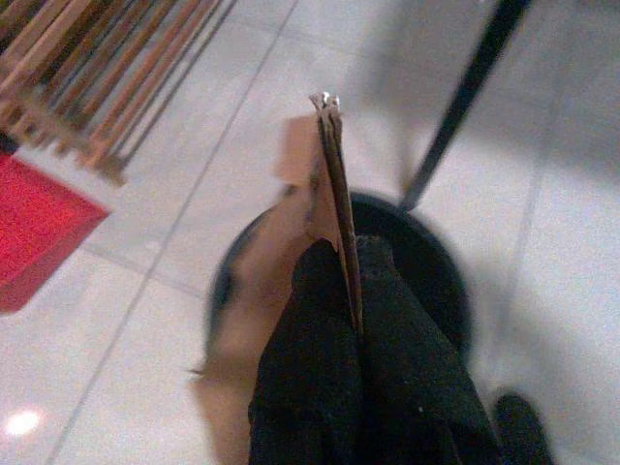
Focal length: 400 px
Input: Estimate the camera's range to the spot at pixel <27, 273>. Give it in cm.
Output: about 61 centimetres
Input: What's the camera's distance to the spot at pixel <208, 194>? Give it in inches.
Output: about 27 inches
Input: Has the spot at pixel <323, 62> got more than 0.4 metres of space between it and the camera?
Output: yes
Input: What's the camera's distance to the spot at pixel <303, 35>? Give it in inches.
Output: about 30 inches
